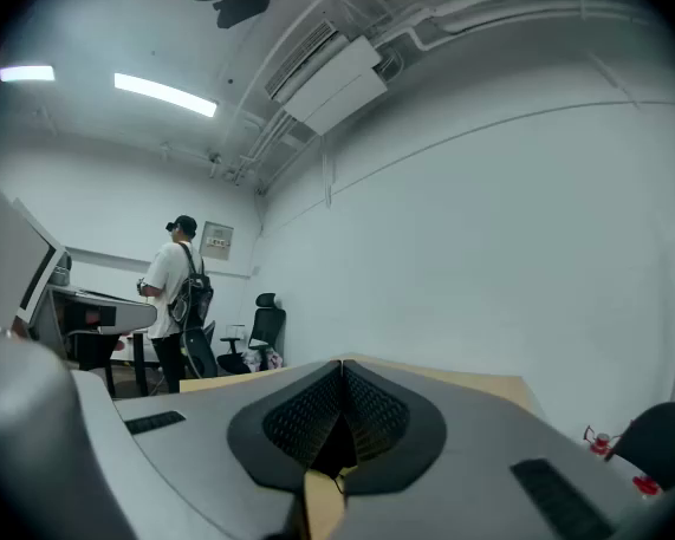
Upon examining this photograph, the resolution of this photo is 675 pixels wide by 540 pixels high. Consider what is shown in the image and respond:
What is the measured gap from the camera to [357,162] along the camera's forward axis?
4.913 ft

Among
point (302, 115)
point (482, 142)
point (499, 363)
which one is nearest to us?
point (499, 363)

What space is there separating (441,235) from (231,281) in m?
2.67

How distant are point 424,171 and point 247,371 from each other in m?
2.14

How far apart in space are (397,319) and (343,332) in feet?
1.49

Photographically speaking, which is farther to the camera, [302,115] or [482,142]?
[302,115]

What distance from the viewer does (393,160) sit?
1216mm

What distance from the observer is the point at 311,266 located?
1.69m

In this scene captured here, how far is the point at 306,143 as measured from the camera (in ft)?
6.67

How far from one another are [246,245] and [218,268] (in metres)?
0.58

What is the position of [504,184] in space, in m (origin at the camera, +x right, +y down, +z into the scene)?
(0.869, -0.453, 0.666)

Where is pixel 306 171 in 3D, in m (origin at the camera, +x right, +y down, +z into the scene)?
(-0.396, -1.239, 2.080)

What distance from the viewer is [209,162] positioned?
2.00 meters

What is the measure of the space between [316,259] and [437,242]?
1.07 m

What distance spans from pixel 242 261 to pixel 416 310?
2.54m

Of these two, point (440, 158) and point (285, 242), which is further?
point (285, 242)

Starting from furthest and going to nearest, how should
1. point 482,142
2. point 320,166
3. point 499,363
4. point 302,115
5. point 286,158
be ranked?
point 286,158 → point 320,166 → point 302,115 → point 482,142 → point 499,363

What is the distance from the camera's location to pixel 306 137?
203.4 cm

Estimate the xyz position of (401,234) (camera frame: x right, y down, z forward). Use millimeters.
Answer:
(405, -227, 1082)

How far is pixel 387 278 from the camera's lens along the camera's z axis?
1.10 metres

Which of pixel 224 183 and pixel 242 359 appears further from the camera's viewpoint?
pixel 224 183

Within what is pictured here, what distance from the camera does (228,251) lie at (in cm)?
241.8

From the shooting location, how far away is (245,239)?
2.63 metres
